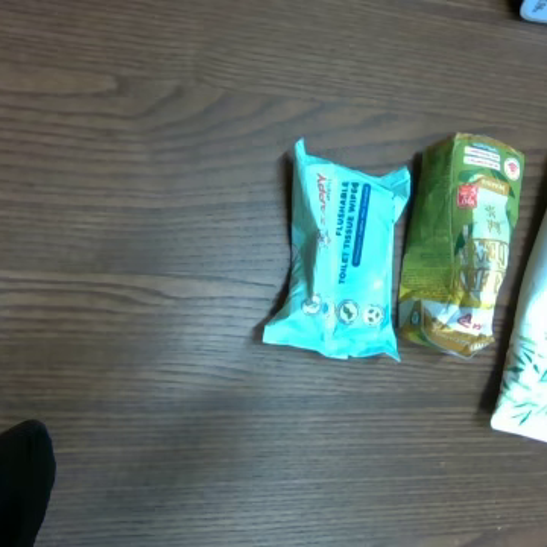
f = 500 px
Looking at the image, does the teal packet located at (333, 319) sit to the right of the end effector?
yep

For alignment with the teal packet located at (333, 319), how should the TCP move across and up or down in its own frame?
1.8 cm to the right and 7.5 cm down

